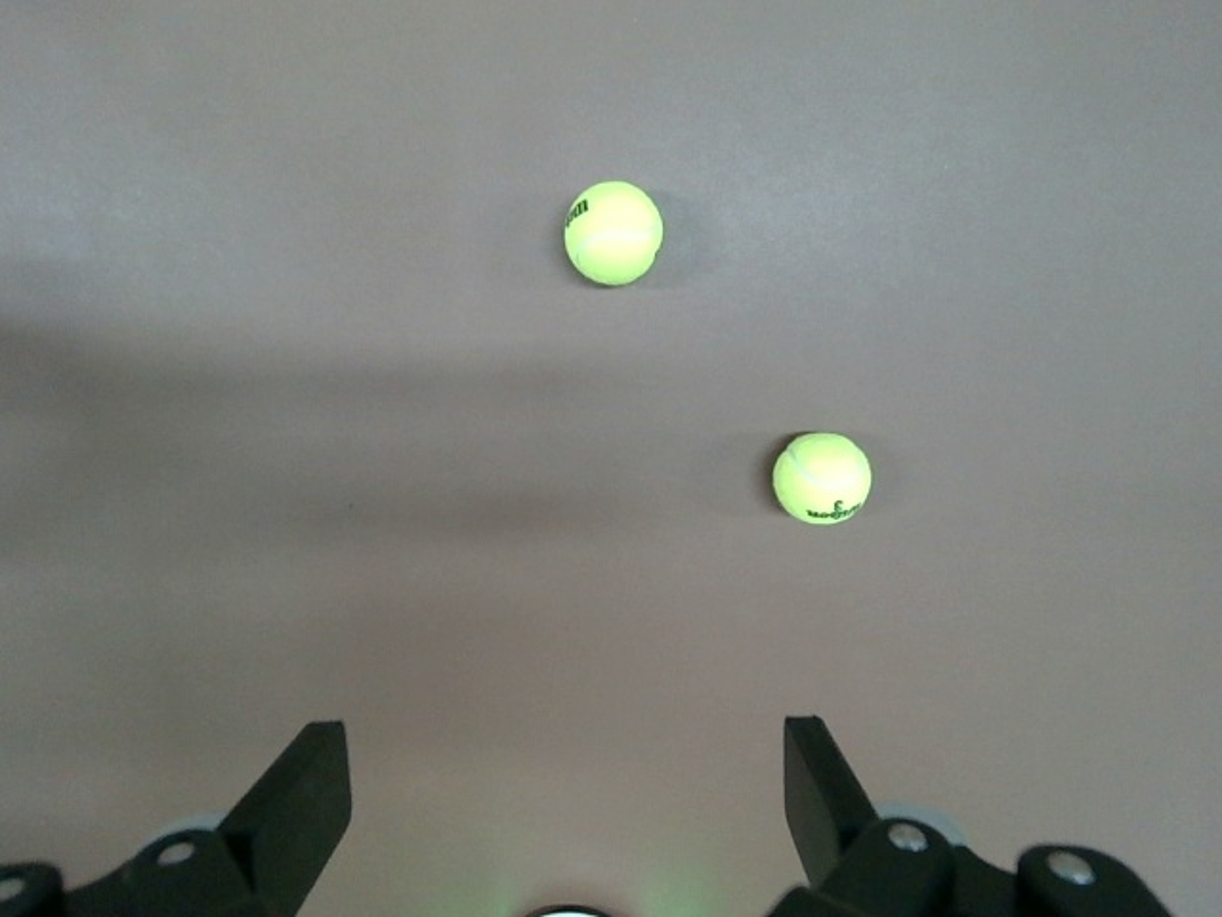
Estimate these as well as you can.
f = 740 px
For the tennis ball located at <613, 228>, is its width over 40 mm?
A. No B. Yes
B
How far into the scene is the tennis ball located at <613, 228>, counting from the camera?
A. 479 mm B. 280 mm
A
